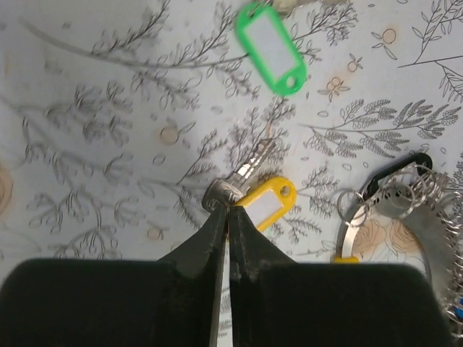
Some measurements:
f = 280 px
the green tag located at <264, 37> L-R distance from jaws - 0.02 metres to the right
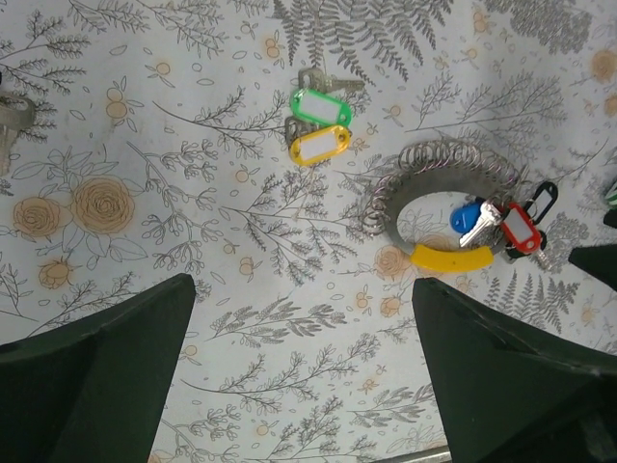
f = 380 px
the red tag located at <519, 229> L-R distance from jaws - 0.19 metres to the right
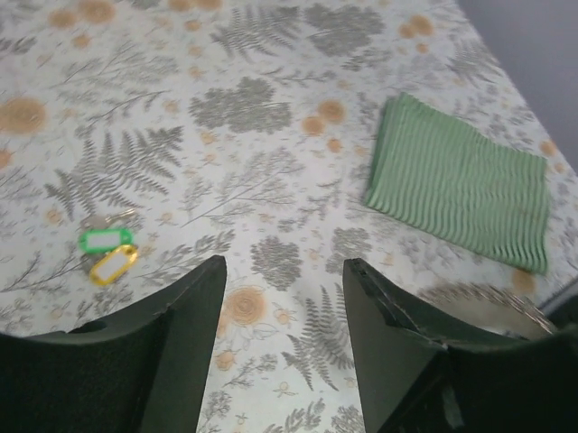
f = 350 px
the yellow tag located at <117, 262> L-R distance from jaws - 0.17 metres to the left
